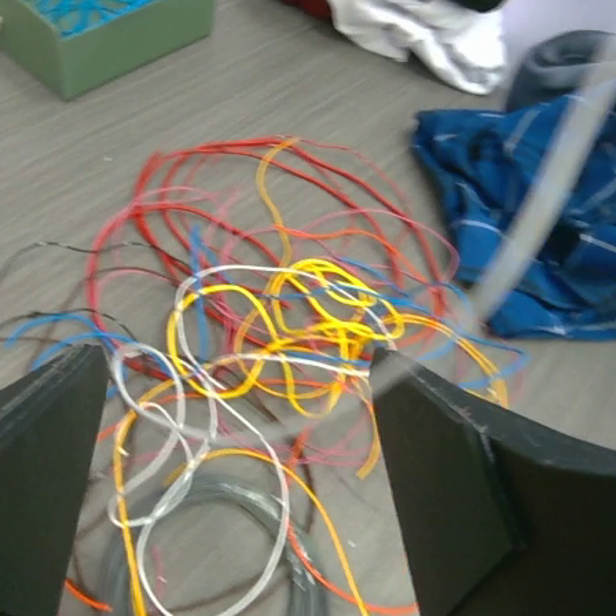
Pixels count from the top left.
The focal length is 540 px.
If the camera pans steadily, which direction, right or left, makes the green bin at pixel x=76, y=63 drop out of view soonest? right
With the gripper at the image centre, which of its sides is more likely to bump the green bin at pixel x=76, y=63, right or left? left
